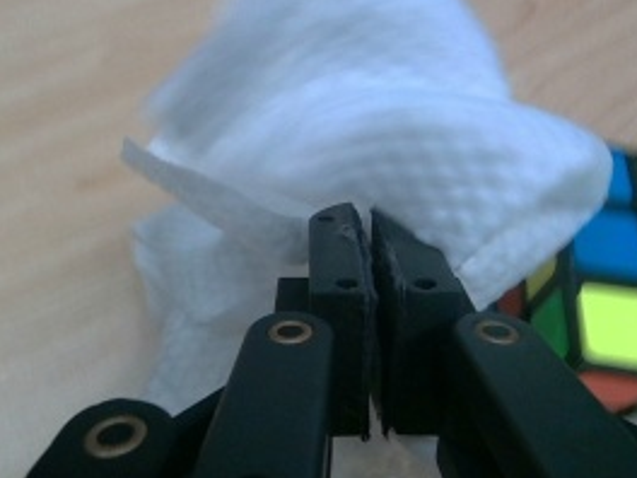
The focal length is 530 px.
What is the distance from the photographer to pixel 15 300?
15.3 cm

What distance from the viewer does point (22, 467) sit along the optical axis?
0.429ft

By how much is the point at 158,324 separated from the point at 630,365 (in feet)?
0.39

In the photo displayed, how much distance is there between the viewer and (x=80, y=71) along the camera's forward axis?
0.20m

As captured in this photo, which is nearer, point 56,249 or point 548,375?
point 548,375

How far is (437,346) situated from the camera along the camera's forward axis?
0.08 meters

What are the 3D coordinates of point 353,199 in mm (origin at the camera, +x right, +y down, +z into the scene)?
(7, -8, 102)

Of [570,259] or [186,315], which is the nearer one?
[570,259]

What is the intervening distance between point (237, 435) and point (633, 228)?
8.4 centimetres

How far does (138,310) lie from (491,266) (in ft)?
0.34

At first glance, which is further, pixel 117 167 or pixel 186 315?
pixel 117 167

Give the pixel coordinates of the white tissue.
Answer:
(370, 97)

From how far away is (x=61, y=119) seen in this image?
191mm

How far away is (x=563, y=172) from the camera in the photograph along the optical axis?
0.09 m

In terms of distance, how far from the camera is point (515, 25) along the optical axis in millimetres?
235

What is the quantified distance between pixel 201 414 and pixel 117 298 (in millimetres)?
101

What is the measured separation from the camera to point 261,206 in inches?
4.38

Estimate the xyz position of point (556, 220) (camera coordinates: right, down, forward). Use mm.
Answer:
(42, -3, 93)
